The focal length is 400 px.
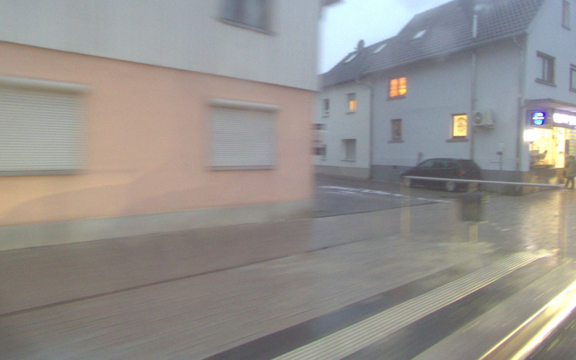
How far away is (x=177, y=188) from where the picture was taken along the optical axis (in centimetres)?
715

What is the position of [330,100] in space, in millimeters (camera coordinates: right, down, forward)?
(3053, -5519, 29145)

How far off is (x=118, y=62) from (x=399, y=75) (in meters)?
19.9

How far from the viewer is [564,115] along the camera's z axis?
743 inches

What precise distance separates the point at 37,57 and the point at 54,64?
22 cm

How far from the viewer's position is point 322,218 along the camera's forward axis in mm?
9069

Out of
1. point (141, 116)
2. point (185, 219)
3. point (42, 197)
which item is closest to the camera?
point (42, 197)

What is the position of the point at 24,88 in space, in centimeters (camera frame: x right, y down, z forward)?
(-367, -123, 538)

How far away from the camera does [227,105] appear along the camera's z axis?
7.60m

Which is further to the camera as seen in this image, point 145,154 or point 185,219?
point 185,219

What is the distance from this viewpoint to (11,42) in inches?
206

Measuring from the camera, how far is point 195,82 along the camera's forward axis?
7272 mm

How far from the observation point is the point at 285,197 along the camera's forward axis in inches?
350

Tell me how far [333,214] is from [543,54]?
1467 centimetres

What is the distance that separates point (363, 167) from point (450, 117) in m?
6.97

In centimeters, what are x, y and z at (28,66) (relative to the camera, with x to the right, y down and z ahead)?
(-364, -153, 540)

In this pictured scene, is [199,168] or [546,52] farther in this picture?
[546,52]

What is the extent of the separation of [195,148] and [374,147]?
19.4 m

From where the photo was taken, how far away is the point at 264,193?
8.49 metres

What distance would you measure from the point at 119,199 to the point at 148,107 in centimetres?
154

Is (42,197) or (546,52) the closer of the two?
(42,197)

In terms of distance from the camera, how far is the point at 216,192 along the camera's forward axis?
7.67 meters

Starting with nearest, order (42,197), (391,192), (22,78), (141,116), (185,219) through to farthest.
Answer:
(22,78)
(42,197)
(141,116)
(185,219)
(391,192)
